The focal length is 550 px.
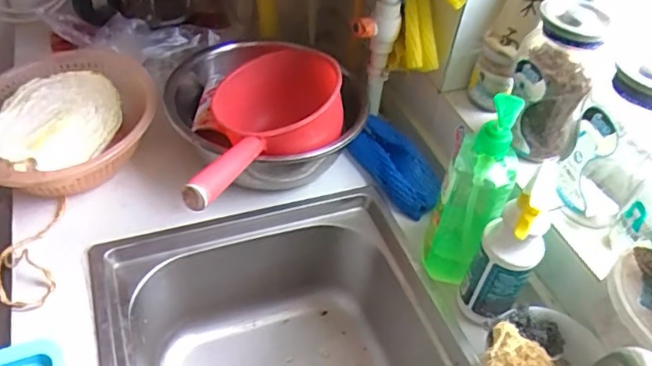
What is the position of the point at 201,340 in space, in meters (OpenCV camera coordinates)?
(-0.184, 0.232, 0.814)

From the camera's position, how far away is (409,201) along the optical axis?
2.571 ft

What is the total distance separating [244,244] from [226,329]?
156mm

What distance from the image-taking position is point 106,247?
28.08 inches

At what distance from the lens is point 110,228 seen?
0.728 m

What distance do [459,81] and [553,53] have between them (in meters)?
0.158

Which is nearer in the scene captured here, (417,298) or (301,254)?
(417,298)

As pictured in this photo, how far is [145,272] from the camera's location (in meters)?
0.714

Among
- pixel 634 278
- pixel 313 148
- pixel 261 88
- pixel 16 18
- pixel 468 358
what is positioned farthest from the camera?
pixel 16 18

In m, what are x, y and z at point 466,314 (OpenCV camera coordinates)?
(0.173, 0.163, 0.681)

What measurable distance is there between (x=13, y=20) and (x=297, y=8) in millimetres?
528

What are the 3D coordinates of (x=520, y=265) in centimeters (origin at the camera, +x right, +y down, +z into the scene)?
(20.9, 8.9, 59.5)

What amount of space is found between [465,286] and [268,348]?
33.0 centimetres

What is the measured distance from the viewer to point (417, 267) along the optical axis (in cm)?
72.7

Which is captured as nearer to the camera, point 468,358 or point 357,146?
point 468,358

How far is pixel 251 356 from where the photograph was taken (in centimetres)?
82.0

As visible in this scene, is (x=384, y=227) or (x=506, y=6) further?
(x=384, y=227)

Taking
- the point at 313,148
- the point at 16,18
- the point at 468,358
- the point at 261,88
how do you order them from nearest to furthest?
the point at 468,358 → the point at 313,148 → the point at 261,88 → the point at 16,18

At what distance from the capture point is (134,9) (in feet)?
3.596

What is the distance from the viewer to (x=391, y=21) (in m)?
0.755

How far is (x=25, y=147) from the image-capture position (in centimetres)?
70.8

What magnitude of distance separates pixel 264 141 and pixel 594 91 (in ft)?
1.341

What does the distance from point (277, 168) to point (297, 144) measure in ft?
0.190
